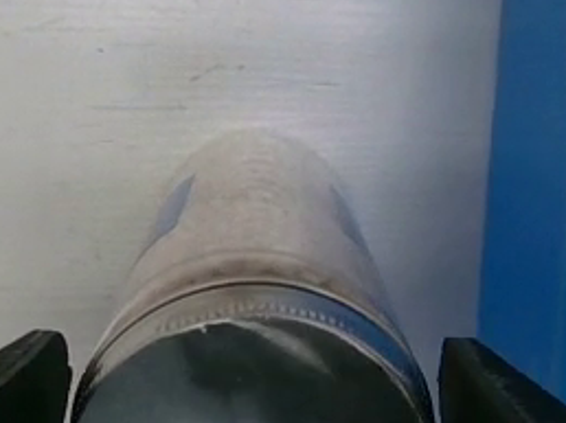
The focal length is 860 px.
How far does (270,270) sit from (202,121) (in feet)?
0.451

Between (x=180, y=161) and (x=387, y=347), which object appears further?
(x=180, y=161)

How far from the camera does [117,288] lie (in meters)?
0.277

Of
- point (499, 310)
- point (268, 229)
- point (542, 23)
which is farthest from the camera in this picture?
point (499, 310)

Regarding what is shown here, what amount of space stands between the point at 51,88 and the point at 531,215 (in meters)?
0.146

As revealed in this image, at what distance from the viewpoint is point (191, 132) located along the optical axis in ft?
0.874

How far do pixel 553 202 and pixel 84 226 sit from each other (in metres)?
0.150

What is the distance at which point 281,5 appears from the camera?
0.258 m

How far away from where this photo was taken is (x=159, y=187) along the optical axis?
0.270 m

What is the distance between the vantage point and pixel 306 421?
0.125 meters

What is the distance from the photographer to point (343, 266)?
0.493ft

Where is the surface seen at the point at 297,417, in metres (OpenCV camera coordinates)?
(0.002, 0.030, 0.124)

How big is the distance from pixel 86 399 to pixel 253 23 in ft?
0.522

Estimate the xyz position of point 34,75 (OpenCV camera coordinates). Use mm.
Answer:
(-75, -41, 261)

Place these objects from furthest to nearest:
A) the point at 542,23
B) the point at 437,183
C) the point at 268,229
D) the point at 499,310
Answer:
the point at 437,183 → the point at 499,310 → the point at 542,23 → the point at 268,229

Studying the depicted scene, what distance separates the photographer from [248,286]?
13.0 centimetres

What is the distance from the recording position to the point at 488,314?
265mm

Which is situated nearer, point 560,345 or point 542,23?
point 560,345

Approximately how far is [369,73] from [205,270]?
14.1 cm

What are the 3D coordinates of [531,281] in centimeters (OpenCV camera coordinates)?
(5.9, 1.7, 20.2)

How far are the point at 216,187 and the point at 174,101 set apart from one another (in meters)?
0.072

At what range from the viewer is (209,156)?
0.247 meters

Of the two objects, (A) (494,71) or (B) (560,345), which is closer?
(B) (560,345)
